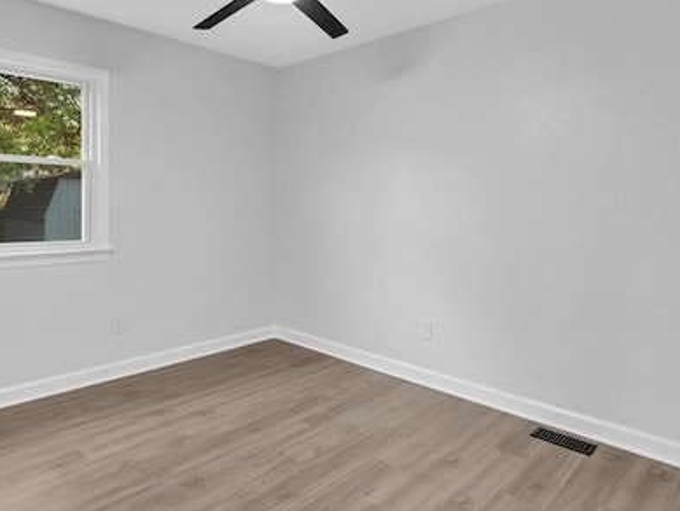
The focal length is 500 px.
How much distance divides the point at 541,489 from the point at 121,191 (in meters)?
3.21

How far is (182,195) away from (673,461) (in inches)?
142

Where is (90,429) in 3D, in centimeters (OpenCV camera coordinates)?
(-144, 99, 290)

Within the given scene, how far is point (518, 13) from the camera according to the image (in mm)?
3075

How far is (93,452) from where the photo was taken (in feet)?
8.69

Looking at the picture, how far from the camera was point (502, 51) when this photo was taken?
10.4 feet

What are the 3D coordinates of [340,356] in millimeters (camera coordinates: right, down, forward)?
(-8, 831, 4292)

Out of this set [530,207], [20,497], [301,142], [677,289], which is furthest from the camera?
[301,142]

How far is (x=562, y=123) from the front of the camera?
2979 mm

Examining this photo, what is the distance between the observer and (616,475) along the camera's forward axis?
8.56ft

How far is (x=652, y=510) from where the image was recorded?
7.66 feet

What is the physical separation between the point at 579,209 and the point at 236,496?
2.39m

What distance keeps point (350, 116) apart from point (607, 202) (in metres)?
2.05

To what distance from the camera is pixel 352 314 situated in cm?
420

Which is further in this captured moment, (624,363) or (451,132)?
(451,132)

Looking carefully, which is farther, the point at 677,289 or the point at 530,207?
the point at 530,207

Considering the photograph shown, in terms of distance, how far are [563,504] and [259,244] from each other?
3140 mm

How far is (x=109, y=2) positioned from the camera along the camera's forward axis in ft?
10.0

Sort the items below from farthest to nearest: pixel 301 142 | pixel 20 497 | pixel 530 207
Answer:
pixel 301 142 → pixel 530 207 → pixel 20 497

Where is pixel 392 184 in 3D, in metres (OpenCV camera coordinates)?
(0.40, -0.56, 3.83)

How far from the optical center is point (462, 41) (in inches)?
131

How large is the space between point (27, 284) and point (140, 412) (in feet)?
3.68
